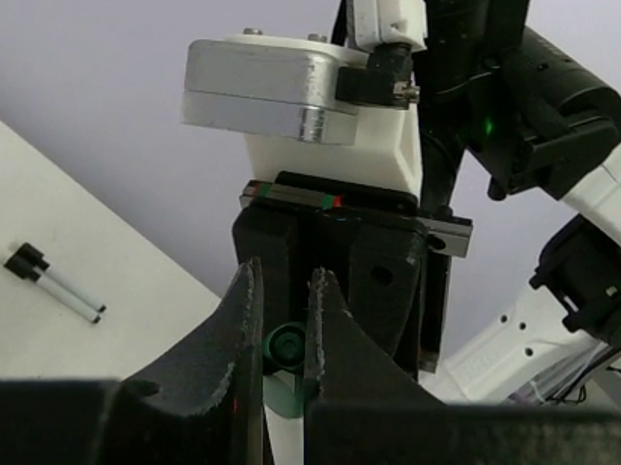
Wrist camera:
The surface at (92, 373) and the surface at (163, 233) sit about three hundred one millimetres from each other.
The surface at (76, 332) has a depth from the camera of five hundred seventy-nine millimetres.
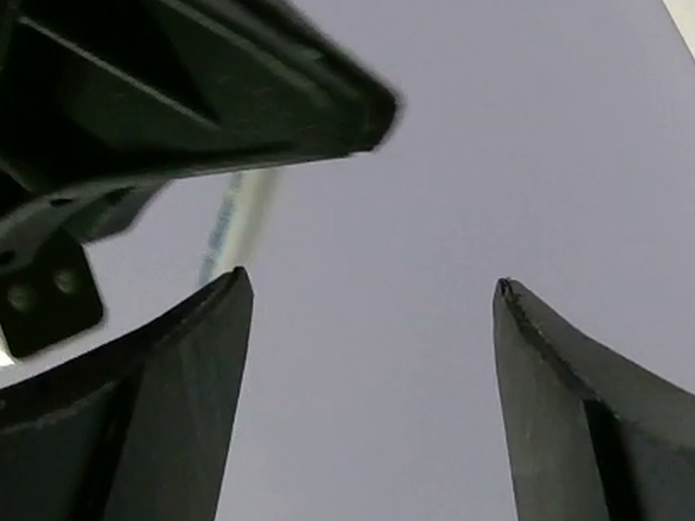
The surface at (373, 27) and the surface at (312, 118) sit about six hundred eleven millimetres from each other.
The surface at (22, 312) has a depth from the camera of two hundred twenty-eight millimetres.
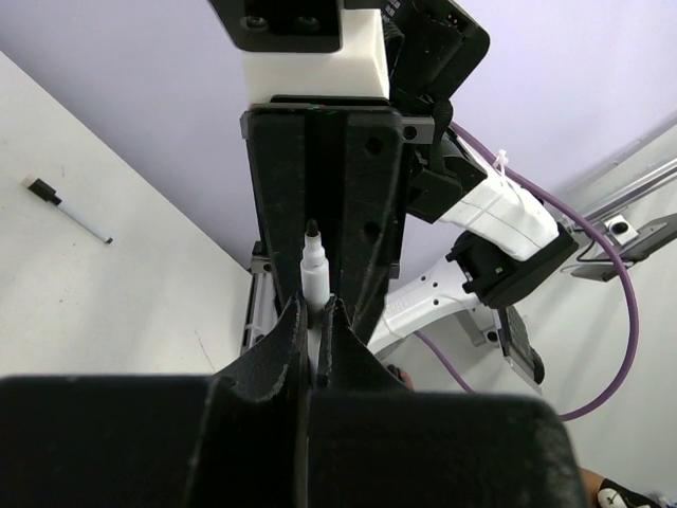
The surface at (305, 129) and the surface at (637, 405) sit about one thousand seven hundred seventeen millimetres from each other.
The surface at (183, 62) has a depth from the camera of six hundred seventeen millimetres.
